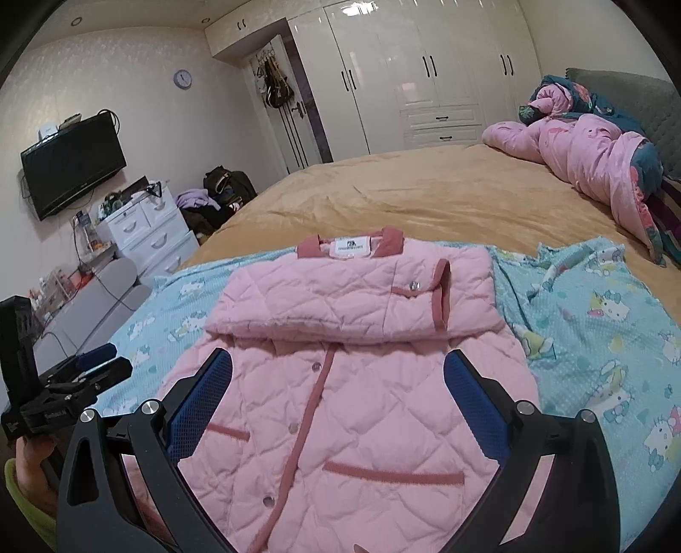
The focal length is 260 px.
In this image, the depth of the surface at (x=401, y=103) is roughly 201.5 cm.
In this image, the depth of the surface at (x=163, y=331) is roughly 54.1 cm.
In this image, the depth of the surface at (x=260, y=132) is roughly 292.8 cm.
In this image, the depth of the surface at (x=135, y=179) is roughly 142.1 cm.
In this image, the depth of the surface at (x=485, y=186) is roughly 76.9 cm.
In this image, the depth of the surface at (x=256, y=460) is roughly 23.5 cm.
